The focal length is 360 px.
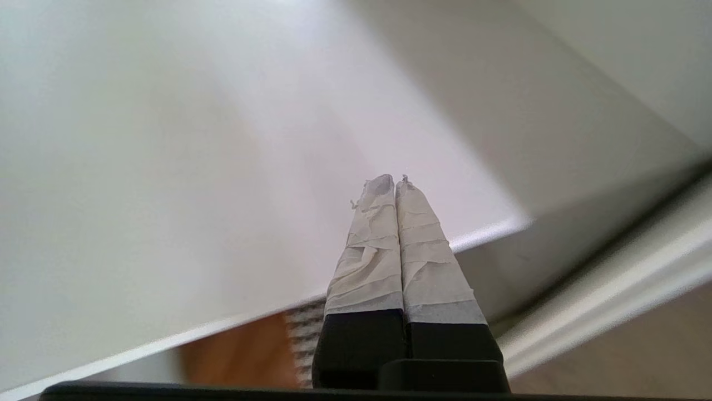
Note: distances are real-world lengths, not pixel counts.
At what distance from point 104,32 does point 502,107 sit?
503 millimetres

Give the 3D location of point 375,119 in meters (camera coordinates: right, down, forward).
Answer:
(0.019, -0.096, 0.404)

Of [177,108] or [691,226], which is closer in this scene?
[177,108]

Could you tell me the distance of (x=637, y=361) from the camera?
0.85m

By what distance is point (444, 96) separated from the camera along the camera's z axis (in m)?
0.45

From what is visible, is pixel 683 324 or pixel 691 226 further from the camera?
pixel 683 324

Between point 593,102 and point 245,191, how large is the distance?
0.46 metres

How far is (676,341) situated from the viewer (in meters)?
0.90

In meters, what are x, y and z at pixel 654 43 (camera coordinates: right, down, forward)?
(0.376, -0.208, 0.461)

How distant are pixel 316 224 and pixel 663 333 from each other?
1.04 meters

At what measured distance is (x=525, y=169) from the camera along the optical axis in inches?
14.99

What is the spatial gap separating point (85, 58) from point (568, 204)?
546 millimetres

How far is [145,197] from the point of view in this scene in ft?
0.98

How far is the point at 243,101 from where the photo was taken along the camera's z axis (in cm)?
39.5

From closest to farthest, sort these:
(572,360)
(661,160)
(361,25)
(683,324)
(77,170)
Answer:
(77,170), (661,160), (361,25), (572,360), (683,324)

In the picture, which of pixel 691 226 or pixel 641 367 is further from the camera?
pixel 641 367

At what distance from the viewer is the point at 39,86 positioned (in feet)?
1.21

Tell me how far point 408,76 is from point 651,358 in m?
0.91

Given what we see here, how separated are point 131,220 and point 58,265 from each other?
5.4cm

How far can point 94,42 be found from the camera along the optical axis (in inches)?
17.02

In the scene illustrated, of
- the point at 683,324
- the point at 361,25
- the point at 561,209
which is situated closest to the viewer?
the point at 561,209

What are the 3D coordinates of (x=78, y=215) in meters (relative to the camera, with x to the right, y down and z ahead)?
(-0.218, 0.007, 0.279)

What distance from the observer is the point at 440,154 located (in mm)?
380
